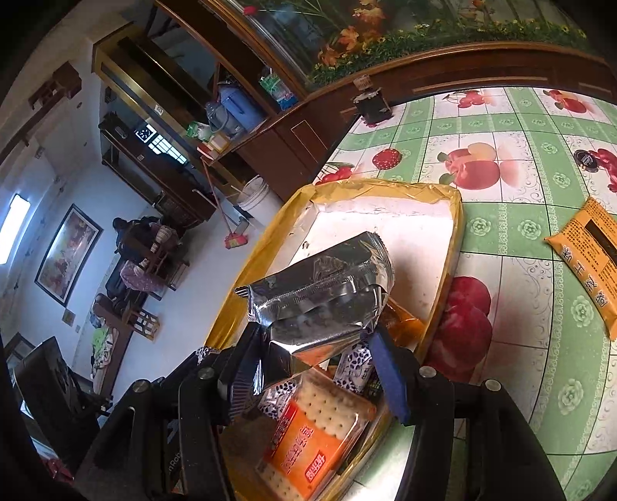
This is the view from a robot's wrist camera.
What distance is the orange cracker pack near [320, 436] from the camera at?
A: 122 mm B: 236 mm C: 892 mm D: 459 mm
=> A
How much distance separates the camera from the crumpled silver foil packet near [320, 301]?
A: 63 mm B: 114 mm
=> B
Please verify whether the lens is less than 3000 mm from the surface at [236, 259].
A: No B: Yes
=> B
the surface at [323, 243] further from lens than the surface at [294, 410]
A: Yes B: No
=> A
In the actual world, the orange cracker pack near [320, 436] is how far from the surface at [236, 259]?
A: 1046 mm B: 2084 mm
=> B
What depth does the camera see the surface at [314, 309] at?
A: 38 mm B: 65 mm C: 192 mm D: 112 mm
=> D
